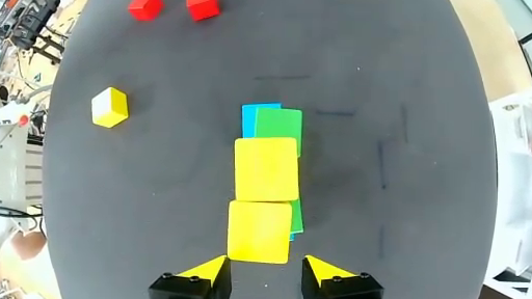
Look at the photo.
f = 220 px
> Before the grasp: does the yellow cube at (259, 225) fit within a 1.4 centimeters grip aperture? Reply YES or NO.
NO.
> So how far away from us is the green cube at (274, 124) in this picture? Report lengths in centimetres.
13.2 centimeters.
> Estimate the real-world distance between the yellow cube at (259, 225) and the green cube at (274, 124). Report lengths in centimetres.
6.4 centimeters.
